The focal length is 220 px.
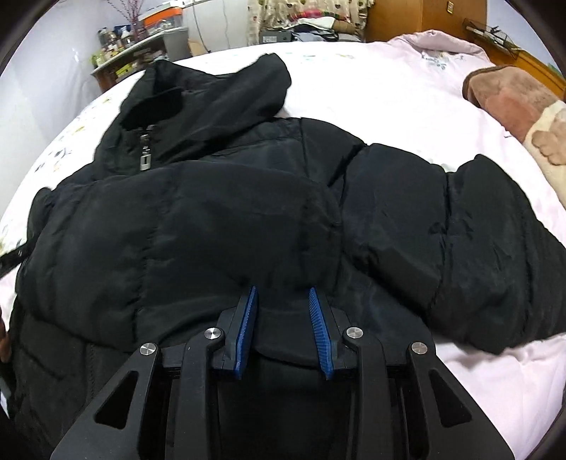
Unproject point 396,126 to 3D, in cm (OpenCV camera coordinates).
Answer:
(15.1, -14.5, 23.0)

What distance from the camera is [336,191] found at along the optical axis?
14.0cm

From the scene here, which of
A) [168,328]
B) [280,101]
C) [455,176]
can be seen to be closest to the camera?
[168,328]

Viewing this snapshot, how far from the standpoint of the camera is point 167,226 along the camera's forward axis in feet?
0.360

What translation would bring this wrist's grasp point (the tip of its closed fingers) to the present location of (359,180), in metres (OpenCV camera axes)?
(0.051, -0.074, 0.008)

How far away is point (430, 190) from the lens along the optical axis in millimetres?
119

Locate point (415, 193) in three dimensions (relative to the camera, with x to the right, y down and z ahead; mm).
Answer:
(86, -28, 119)

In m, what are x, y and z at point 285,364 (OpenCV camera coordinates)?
(0.002, 0.056, 0.083)

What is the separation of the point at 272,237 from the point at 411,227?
77mm

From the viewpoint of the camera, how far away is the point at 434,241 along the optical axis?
100 mm

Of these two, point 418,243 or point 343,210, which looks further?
point 343,210

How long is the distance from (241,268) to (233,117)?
139 millimetres

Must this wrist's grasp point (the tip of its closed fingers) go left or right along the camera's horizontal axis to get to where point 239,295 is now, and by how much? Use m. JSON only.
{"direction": "left", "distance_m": 0.022}

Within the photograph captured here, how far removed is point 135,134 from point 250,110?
0.429 ft

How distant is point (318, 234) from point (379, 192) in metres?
0.051

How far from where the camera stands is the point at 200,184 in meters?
0.120

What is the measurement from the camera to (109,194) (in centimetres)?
11.7

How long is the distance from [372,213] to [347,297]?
50 millimetres

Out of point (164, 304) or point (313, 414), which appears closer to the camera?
point (313, 414)

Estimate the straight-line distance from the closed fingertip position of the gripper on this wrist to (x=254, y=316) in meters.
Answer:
0.036

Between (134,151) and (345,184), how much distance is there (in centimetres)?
21.5

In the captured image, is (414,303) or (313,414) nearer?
(313,414)

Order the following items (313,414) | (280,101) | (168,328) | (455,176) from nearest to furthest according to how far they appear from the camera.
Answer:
1. (313,414)
2. (168,328)
3. (455,176)
4. (280,101)

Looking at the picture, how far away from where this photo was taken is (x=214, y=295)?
0.106 metres

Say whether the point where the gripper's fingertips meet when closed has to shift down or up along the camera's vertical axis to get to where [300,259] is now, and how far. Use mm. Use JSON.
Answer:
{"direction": "up", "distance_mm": 25}

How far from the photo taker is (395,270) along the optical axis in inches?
4.00

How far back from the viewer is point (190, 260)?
0.107 metres
